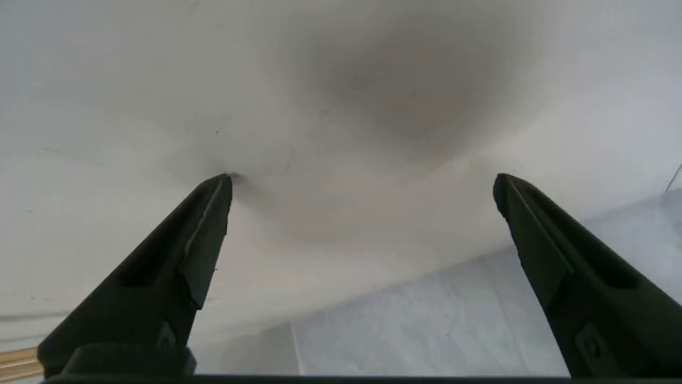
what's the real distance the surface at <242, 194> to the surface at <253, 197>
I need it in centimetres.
0.6 cm
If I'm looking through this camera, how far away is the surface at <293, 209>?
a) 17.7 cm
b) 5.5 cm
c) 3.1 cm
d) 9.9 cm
a)
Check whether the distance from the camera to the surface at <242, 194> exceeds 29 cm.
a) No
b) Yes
a)
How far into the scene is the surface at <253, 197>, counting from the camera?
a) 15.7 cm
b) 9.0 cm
a)
